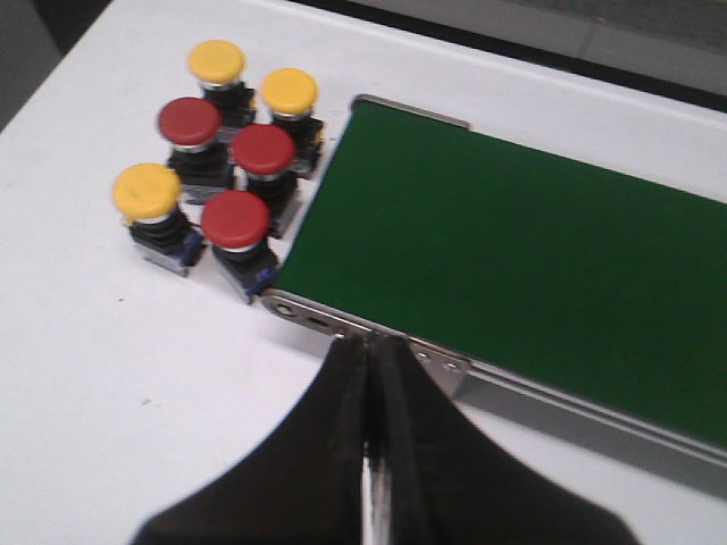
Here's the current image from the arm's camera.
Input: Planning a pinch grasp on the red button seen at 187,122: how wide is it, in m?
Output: 0.037 metres
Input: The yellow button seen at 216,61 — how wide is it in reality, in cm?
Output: 3.6 centimetres
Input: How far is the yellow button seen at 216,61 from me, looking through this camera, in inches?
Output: 14.5 inches
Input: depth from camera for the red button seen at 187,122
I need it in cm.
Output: 34.2 centimetres
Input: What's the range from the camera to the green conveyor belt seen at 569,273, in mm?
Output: 319 millimetres
